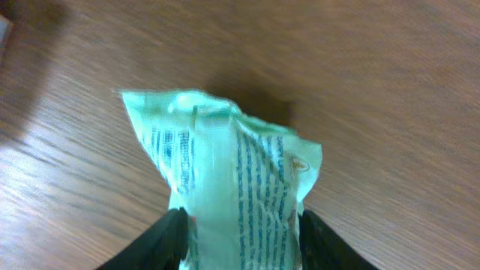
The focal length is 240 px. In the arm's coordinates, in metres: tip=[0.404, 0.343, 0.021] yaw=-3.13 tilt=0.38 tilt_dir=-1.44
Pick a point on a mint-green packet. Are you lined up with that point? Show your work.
Mint-green packet: pixel (226, 172)
Going straight down, the gripper lands at: (237, 223)
Gap right in the picture ~ -0.003 m
Gap up in the picture ~ 0.023 m
Picture right, in the arm's axes = (cos(yaw), sin(yaw)) = (cos(-3.13), sin(-3.13)) = (-1.000, -0.012)
Picture up, in the arm's axes = (-sin(yaw), cos(yaw)) = (0.012, -1.000)
Move = gap right * picture right + gap up * picture up = -0.003 * (-1.000, -0.012) + 0.023 * (0.012, -1.000) = (0.003, -0.023) m
New position = tip + move = (0.404, 0.343) + (0.003, -0.023) = (0.407, 0.320) m
Distance to move = sqrt(0.003**2 + (-0.023)**2) = 0.023 m
Lined up (within 0.02 m)? 0.023 >= 0.02, so no
